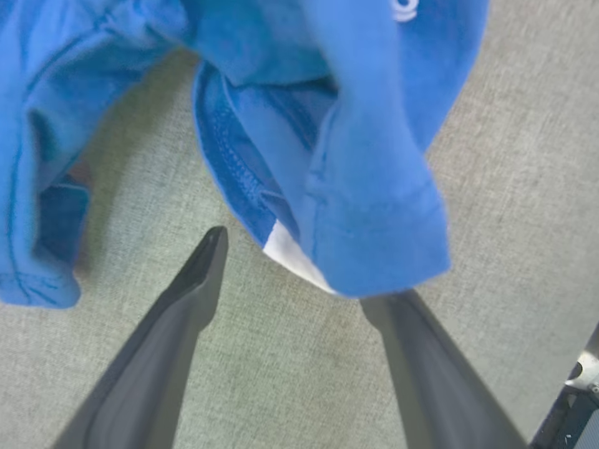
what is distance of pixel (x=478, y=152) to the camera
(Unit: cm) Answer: 11.3 centimeters
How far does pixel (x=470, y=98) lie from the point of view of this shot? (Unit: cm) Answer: 10.9 centimeters
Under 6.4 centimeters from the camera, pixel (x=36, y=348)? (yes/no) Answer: no
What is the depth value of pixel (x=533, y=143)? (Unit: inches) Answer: 4.4 inches
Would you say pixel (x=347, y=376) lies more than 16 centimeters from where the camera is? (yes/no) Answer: no
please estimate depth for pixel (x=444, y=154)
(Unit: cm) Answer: 11.3 centimeters
